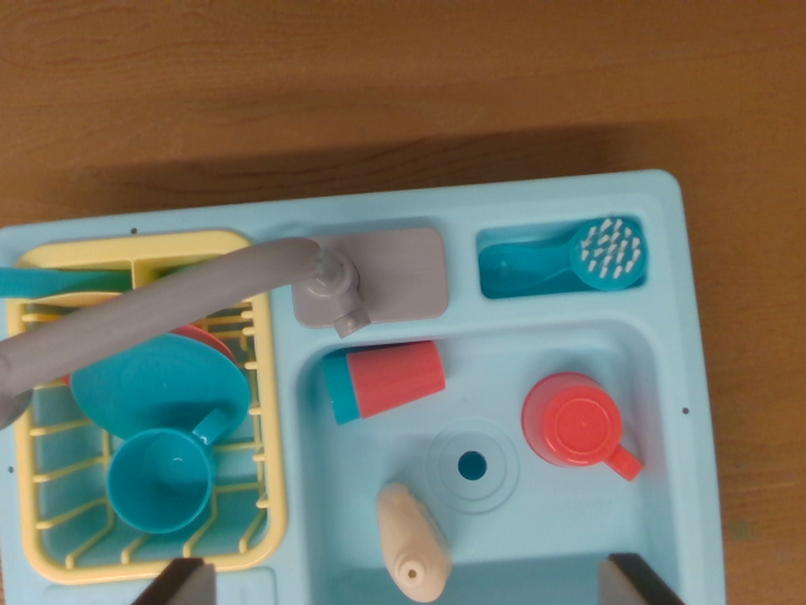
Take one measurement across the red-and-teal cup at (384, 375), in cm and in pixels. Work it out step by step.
True size ≈ 6.9 cm
Edge pixels: (329, 390), (441, 360)
Size in pixels = √((441 - 329)² + (390 - 360)²) = 116 px
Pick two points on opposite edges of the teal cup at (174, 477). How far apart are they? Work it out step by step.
True size ≈ 6.1 cm
Edge pixels: (160, 429), (189, 524)
Size in pixels = √((189 - 160)² + (524 - 429)²) = 99 px
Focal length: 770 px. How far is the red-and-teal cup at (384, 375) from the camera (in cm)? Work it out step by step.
Distance from the camera = focal length · true size / size in pixels = 770 · 6.9 / 116 = 45.8 cm
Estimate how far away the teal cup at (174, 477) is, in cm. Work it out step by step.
Distance from the camera = focal length · true size / size in pixels = 770 · 6.1 / 99 = 47.4 cm
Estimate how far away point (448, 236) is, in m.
0.426
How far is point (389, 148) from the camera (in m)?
0.535
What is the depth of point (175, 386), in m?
0.454
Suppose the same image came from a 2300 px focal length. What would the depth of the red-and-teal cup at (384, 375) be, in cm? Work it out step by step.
Distance from the camera = focal length · true size / size in pixels = 2300 · 6.9 / 116 = 136.8 cm
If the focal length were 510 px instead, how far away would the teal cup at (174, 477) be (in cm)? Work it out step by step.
Distance from the camera = focal length · true size / size in pixels = 510 · 6.1 / 99 = 31.4 cm
